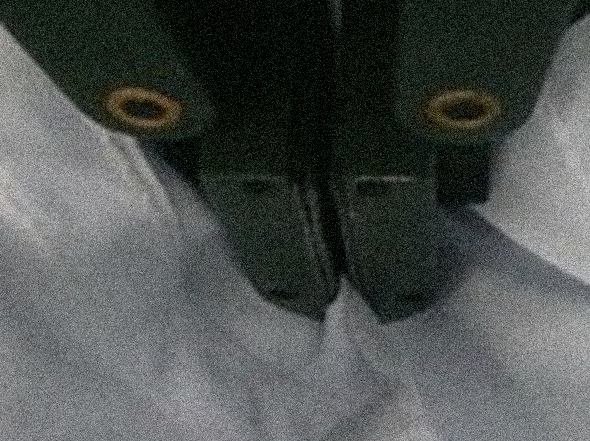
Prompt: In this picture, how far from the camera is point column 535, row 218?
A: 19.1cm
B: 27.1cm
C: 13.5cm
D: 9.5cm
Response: D

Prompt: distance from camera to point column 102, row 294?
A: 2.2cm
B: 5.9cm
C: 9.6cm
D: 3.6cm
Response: C

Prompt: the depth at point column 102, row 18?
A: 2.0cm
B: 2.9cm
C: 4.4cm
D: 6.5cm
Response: D

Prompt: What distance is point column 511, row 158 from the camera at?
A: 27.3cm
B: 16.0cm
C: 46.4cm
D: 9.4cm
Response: D

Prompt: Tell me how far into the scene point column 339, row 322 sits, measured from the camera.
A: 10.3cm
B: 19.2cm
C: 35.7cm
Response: A

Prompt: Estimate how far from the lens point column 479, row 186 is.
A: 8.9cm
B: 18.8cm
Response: A

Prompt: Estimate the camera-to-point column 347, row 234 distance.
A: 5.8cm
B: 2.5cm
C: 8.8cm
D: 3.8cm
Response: C

